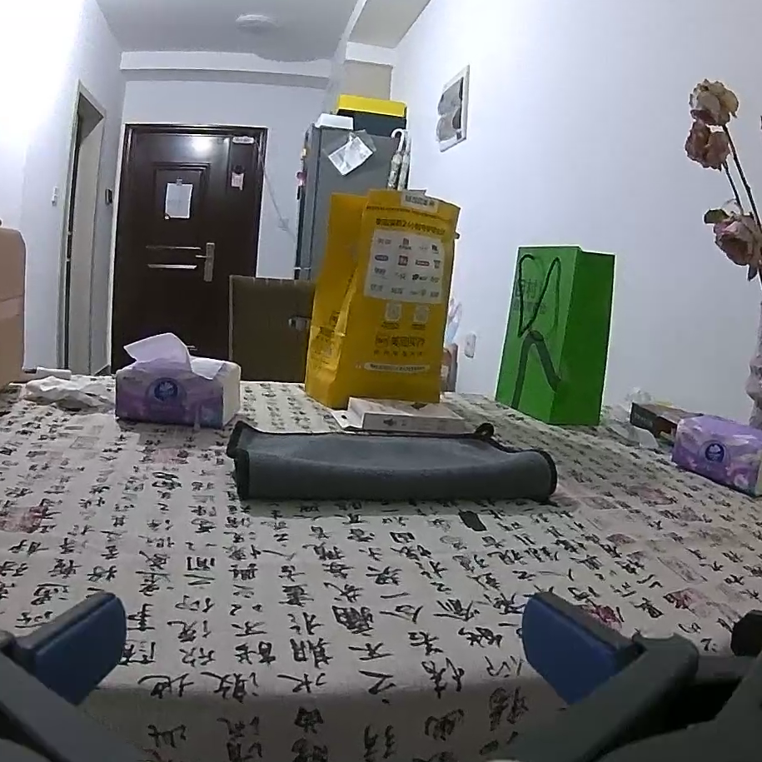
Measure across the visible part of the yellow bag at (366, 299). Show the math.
Real span ≈ 19.6 cm
Edge pixels: (315, 294), (447, 307)
Span in the image = √((447 - 315)² + (307 - 294)²) = 133 px
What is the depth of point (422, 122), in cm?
296.9
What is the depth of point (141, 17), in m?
3.48
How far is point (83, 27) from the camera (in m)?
3.03
